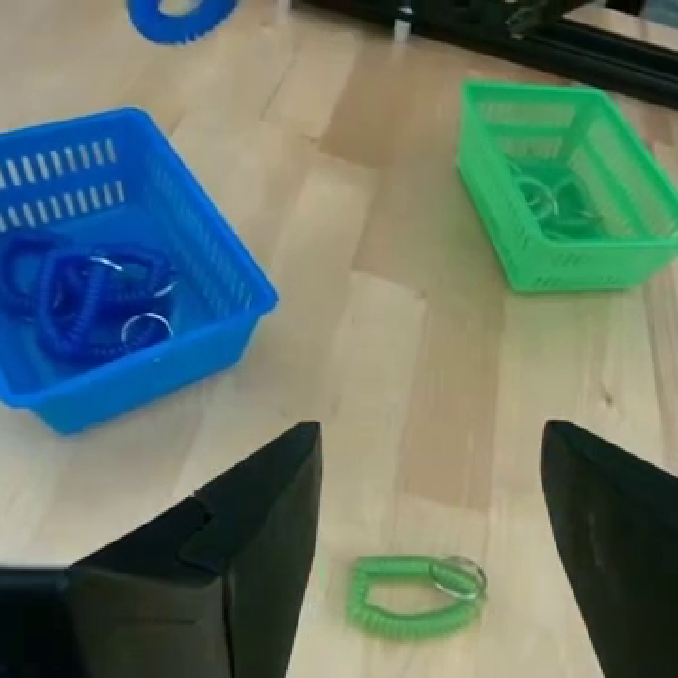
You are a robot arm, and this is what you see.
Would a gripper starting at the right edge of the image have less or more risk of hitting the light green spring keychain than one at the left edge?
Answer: More
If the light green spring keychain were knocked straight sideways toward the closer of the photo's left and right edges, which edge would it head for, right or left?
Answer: Right
